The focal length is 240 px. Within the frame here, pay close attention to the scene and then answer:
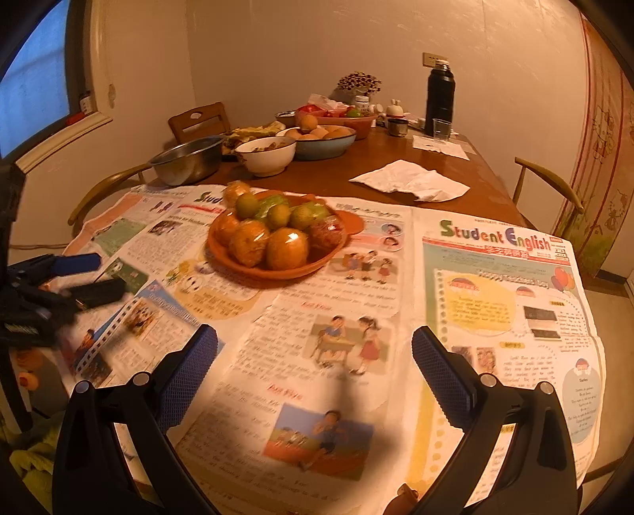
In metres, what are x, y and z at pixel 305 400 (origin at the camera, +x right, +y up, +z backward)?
(-0.006, -0.092, -0.142)

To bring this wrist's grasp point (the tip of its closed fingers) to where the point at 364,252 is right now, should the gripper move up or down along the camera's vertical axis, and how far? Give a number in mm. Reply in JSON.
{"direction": "up", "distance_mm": 46}

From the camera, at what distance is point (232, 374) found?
15.7 centimetres

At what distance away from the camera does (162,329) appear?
0.18 meters

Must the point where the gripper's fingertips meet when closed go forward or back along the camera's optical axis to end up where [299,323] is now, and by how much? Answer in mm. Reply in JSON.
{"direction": "forward", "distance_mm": 61}

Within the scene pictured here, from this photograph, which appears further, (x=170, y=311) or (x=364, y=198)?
(x=364, y=198)

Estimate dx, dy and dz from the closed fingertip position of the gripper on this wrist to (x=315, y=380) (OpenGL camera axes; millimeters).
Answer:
(-1, -45, -24)

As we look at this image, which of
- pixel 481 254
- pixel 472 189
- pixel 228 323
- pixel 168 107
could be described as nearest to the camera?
pixel 228 323

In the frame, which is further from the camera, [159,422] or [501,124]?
[501,124]

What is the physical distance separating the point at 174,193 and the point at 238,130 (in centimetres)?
24.9

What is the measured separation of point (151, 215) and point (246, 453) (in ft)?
1.34

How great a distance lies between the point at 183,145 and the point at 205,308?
49.5cm

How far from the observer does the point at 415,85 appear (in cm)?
85.7

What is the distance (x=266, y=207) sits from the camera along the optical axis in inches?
10.15

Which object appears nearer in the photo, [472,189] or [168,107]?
[472,189]

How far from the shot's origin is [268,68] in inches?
38.01

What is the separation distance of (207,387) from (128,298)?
0.16 m

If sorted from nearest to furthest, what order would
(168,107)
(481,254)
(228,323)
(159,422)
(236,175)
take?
(159,422) → (228,323) → (481,254) → (236,175) → (168,107)

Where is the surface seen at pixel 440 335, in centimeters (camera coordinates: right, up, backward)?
(10.2, -6.0, -17.1)

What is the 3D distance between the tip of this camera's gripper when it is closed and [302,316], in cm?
6.8

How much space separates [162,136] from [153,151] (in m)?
0.11

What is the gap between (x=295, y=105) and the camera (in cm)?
109.4

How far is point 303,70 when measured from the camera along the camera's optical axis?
94.6 centimetres

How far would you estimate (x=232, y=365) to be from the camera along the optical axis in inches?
6.40

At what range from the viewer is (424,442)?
11.1 cm

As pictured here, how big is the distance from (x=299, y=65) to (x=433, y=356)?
1.33 m

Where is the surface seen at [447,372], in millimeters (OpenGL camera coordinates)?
(49, -41, -73)
